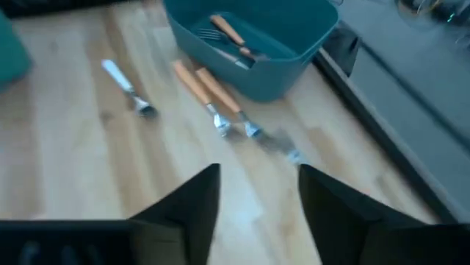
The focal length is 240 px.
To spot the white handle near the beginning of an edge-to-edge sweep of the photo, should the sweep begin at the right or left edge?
left
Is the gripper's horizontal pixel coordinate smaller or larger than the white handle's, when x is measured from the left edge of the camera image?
larger
